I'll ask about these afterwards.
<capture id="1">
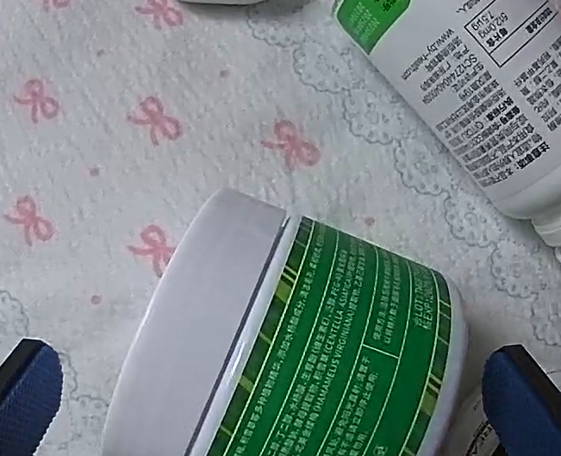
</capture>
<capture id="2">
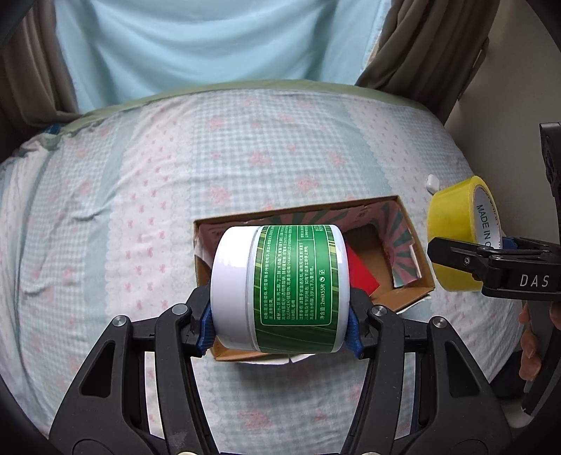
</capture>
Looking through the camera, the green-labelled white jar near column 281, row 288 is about 8 centimetres away.
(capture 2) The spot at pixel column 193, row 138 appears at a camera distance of 44 centimetres.
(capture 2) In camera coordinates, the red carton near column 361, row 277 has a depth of 31 centimetres.
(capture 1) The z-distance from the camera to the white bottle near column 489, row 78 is 11 centimetres.
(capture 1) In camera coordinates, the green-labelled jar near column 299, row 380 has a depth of 8 centimetres.
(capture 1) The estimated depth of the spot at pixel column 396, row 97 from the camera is 15 centimetres.
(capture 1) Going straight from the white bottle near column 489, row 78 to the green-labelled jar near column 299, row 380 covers 8 centimetres.
